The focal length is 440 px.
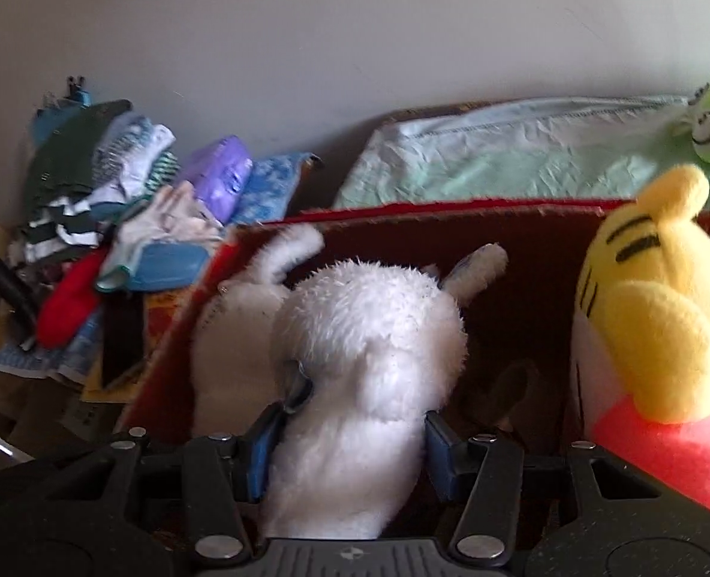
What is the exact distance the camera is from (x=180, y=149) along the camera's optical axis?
770 millimetres

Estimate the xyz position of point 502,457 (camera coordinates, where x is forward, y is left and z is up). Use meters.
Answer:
(0.083, -0.030, -0.034)

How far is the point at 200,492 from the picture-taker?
68 mm

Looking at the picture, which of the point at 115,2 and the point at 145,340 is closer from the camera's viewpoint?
the point at 145,340

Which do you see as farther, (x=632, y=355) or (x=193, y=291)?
(x=193, y=291)

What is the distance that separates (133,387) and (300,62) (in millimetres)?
479

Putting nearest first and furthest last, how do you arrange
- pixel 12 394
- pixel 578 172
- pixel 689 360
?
pixel 689 360, pixel 578 172, pixel 12 394

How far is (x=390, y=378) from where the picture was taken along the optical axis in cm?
11.2

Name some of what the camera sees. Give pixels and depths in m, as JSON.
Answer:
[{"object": "yellow tiger plush", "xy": [653, 300], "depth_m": 0.106}, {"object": "fluffy white plush toy", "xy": [372, 330], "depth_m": 0.120}, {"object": "red cardboard box", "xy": [414, 213], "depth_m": 0.224}, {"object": "light green sheet", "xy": [504, 156], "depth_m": 0.438}]

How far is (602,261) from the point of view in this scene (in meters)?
0.13

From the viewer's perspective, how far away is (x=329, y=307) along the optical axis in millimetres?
124

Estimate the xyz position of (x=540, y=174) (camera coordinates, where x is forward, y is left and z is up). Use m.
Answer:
(0.402, -0.180, 0.112)

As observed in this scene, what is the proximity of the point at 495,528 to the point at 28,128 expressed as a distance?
3.982ft

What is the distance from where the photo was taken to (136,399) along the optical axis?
0.661ft

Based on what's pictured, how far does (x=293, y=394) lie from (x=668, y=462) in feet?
0.35

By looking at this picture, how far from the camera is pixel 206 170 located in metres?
0.55

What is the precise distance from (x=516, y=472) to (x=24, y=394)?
4.026 ft

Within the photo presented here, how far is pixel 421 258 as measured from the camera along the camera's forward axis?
23.8cm
